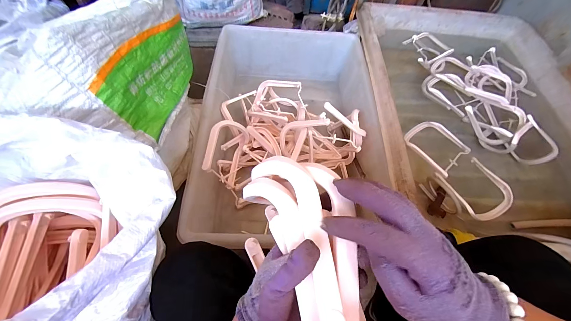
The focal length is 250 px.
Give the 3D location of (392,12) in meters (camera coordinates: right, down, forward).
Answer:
(0.501, -0.698, 1.153)

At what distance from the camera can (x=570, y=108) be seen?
960 millimetres

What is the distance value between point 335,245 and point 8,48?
1.02 m

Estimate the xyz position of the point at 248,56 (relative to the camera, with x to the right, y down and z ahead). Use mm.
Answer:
(-162, -464, 1087)

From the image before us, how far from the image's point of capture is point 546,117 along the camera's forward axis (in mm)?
1056

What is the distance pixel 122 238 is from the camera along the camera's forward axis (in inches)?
10.37

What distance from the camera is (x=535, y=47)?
1113 millimetres

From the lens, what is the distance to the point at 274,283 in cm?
22.8

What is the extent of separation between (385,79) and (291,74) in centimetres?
48.3

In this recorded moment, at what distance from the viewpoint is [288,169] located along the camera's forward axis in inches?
10.40

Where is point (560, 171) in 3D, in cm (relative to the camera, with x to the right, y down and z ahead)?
(101.7, 3.9, 90.7)

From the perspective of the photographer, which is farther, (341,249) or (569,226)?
(569,226)

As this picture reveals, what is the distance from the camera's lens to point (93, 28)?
1.468 ft

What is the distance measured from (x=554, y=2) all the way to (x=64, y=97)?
189.6 cm

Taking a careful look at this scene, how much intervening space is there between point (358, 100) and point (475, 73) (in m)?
0.60

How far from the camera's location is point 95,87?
17.75 inches

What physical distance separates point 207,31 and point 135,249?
1215mm

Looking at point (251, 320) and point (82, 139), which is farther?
point (82, 139)

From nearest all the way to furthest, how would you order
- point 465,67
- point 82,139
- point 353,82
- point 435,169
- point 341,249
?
point 341,249 → point 82,139 → point 435,169 → point 353,82 → point 465,67

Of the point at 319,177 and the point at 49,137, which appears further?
the point at 49,137

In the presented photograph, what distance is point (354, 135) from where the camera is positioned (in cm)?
85.0

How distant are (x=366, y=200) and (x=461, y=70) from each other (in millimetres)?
1254

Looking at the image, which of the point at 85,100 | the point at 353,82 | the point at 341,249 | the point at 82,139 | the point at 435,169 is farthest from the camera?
the point at 353,82
